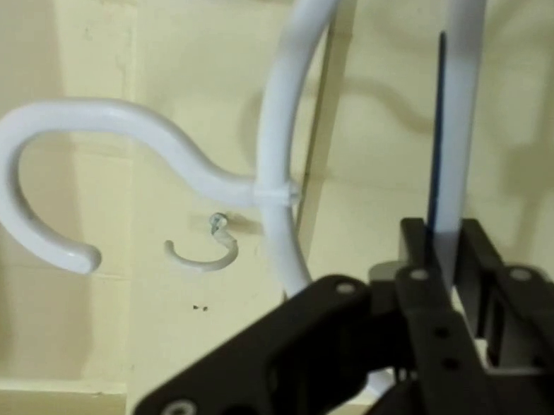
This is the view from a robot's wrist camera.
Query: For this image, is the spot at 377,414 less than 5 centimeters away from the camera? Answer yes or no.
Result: no
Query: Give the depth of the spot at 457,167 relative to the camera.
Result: I'd say 15.2 centimeters.
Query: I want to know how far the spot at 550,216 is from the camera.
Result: It's roughly 31.6 centimeters from the lens.
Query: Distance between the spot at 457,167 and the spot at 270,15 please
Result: Just about 13.9 centimeters.
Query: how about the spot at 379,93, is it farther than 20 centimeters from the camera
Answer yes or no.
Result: yes
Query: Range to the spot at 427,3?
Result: Maybe 26.2 centimeters.
